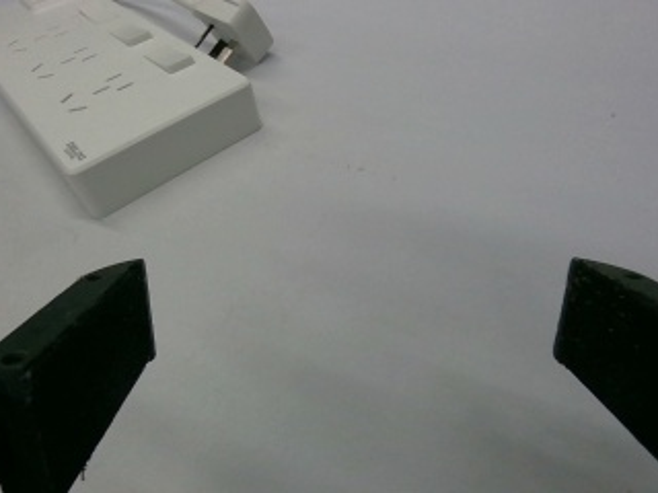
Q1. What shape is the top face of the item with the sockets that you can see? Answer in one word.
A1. Rectangular

Q2. i need the depth for the strip at pixel (107,97)
Answer in mm. Number only.
A2. 194

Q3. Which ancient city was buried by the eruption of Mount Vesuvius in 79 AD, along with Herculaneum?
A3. Pompeii was buried along with Herculaneum.

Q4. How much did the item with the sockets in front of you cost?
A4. Can't tell from the photo.

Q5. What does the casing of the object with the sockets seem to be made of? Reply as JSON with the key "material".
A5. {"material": "plastic"}

Q6. Which is farther out, the spot at (385,153) or the spot at (418,253)?
A6. spot at (385,153)

